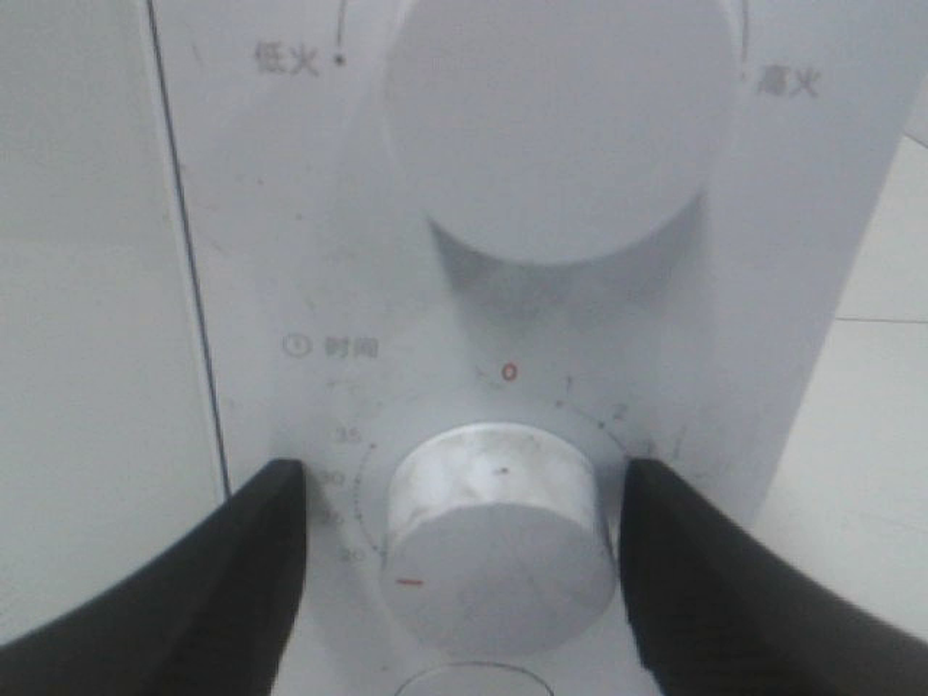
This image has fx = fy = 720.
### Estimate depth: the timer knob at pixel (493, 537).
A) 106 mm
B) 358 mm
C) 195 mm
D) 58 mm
A)

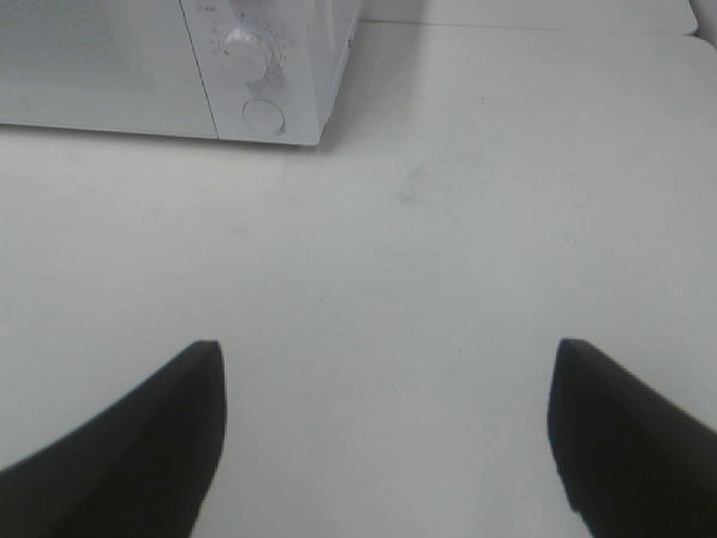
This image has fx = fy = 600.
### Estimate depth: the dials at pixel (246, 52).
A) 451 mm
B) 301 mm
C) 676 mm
A)

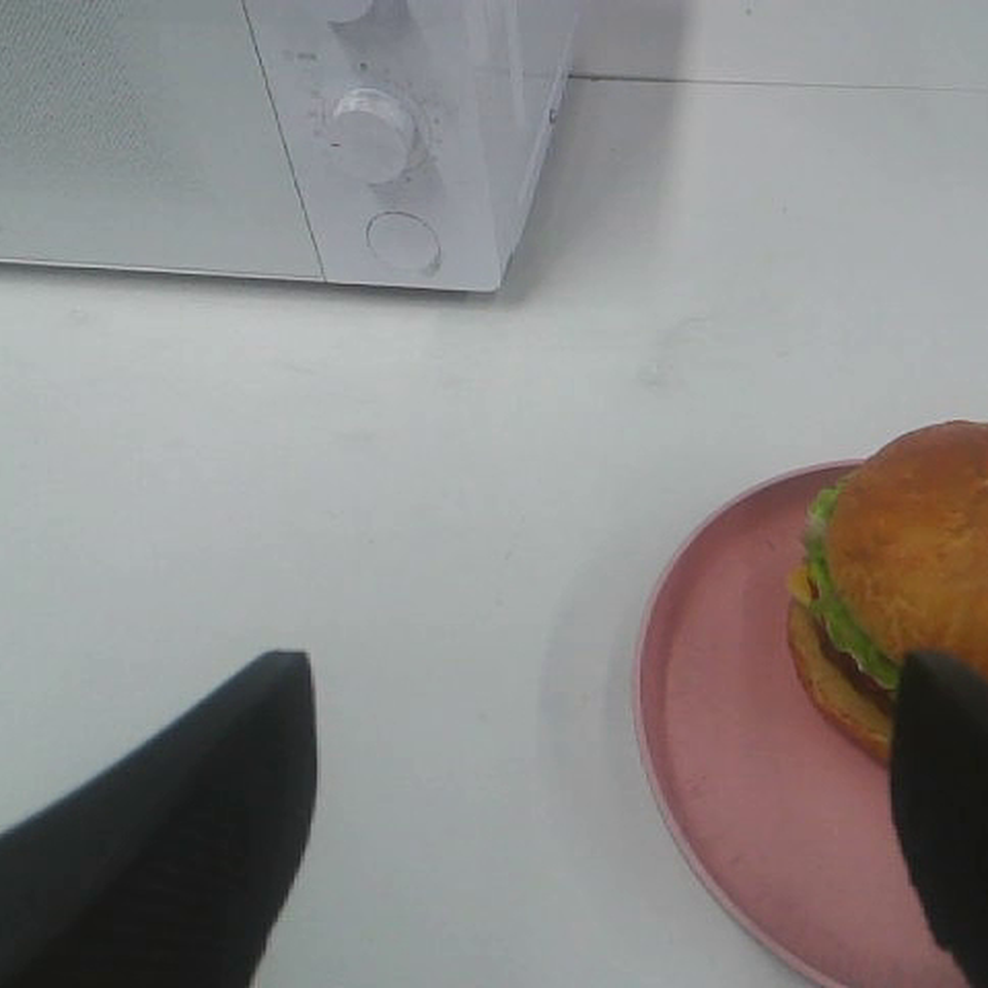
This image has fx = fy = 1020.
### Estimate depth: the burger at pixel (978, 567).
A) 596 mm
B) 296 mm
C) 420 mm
B)

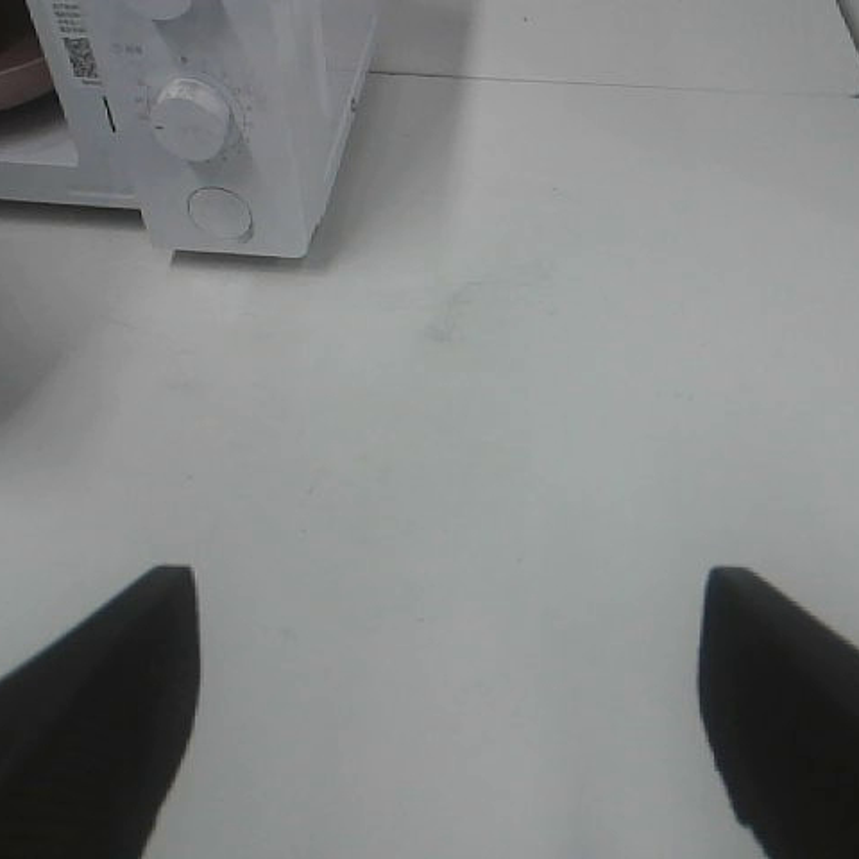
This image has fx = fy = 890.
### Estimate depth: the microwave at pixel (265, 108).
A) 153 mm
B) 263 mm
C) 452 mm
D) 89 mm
C)

